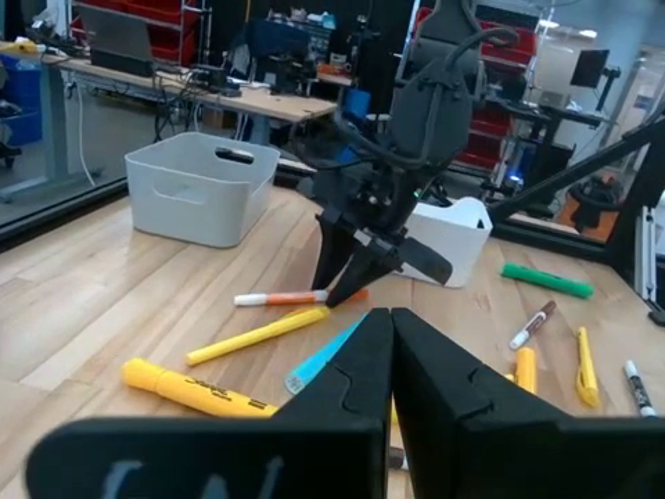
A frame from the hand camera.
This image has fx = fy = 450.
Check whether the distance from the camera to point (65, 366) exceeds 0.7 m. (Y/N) N
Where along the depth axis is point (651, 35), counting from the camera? 3.85 m
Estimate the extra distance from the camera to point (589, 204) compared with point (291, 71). 0.50 m
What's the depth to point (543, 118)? 3.79 m
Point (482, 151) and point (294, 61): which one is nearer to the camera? point (294, 61)
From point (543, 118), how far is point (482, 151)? 0.67 m
